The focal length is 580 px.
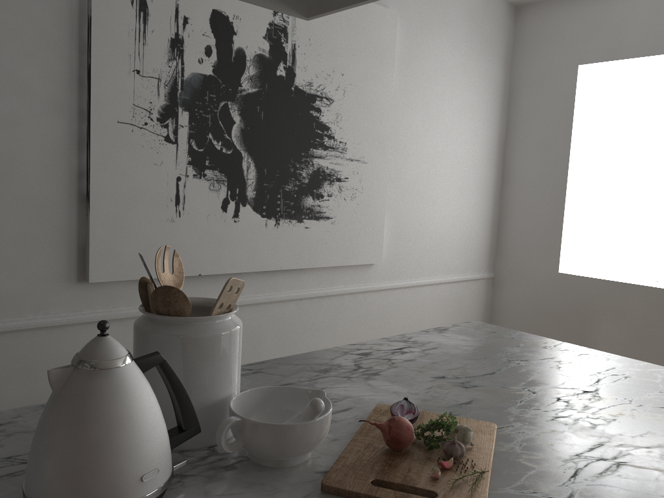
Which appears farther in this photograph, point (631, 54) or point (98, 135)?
point (631, 54)

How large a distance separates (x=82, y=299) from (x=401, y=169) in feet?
5.90

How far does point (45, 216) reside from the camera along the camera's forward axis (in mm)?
2013

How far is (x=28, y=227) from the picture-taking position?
1.98m

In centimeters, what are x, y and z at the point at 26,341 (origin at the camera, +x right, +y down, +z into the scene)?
(-107, 32, 202)

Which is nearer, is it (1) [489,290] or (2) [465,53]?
(2) [465,53]

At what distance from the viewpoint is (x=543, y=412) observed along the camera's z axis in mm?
1124

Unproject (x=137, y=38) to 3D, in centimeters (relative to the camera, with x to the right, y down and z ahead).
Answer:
(-71, -77, 211)

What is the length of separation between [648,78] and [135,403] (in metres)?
3.80

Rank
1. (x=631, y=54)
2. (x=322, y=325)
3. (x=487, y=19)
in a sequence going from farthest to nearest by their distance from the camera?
1. (x=487, y=19)
2. (x=631, y=54)
3. (x=322, y=325)

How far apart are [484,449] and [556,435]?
181 mm

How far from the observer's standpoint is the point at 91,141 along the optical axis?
2.05 metres

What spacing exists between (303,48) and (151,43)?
73cm

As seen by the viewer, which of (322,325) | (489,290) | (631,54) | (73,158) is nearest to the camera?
(73,158)

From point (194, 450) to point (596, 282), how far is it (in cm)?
309

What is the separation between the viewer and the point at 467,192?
3.62 metres

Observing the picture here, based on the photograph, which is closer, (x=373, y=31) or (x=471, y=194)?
(x=373, y=31)

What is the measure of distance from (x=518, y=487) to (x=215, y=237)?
1.81 m

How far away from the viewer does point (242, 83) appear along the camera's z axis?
2.43 meters

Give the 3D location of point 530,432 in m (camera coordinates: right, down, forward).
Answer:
(0.35, 0.33, 1.03)

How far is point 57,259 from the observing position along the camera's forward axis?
206cm

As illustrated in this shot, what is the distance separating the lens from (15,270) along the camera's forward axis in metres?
1.97

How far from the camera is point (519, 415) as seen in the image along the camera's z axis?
3.62ft
